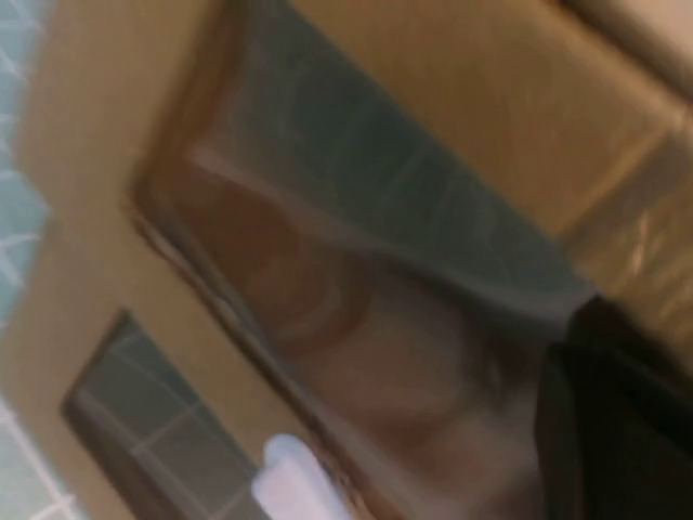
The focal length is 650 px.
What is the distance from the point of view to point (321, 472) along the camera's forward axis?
7.42 inches

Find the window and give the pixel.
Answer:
(357, 270)

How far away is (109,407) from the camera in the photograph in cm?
27.9

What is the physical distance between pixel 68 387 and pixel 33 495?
0.183 feet

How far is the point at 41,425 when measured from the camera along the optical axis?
0.300 meters

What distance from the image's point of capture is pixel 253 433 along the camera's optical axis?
0.640 feet

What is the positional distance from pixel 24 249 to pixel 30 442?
122 millimetres

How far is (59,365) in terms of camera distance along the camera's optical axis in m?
0.278

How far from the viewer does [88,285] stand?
23.7cm

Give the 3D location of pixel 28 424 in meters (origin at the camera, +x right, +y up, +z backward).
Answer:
(-0.142, -0.069, -0.305)

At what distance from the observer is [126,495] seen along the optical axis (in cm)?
28.4

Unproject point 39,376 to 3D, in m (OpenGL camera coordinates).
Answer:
(-0.130, -0.045, -0.289)

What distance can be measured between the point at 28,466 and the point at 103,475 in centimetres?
4.1

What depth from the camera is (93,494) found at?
292 millimetres
